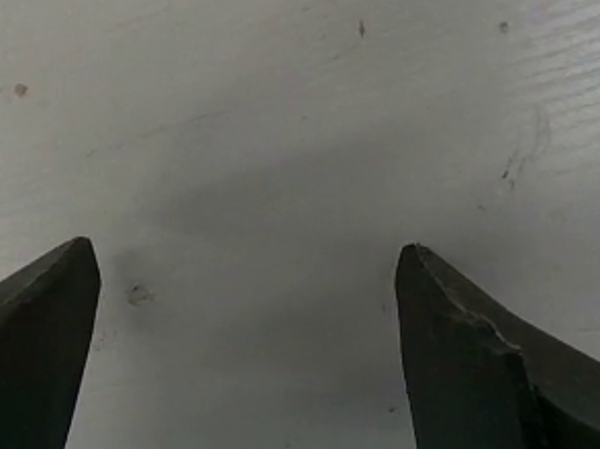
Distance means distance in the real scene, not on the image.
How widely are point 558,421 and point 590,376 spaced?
0.017m

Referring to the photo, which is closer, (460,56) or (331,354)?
(460,56)

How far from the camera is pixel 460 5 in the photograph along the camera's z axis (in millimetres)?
136

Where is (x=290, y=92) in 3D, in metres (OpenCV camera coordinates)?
(-0.002, -0.024, 0.145)

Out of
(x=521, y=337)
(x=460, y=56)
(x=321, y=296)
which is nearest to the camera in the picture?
(x=521, y=337)

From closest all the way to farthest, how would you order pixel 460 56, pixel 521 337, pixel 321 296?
pixel 521 337
pixel 460 56
pixel 321 296

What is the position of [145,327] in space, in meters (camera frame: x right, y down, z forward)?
(-0.032, 0.021, 0.168)

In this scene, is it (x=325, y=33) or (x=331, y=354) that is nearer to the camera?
(x=325, y=33)

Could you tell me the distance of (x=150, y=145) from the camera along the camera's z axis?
153mm

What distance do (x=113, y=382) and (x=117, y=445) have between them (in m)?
0.017

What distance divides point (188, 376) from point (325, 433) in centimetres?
3.2

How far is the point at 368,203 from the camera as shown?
0.152 metres

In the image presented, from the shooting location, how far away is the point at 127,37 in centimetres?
14.5

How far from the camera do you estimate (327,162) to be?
0.149 m

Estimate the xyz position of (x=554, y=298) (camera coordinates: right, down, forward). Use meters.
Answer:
(0.048, 0.014, 0.155)

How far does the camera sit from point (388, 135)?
5.76 inches

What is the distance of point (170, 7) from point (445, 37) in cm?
4.9

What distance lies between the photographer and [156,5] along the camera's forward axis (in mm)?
142

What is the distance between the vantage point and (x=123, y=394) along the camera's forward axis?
6.91 inches

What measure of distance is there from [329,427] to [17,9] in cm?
10.5

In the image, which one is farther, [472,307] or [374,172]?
[374,172]

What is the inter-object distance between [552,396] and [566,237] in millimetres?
74

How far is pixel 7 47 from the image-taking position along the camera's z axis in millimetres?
148
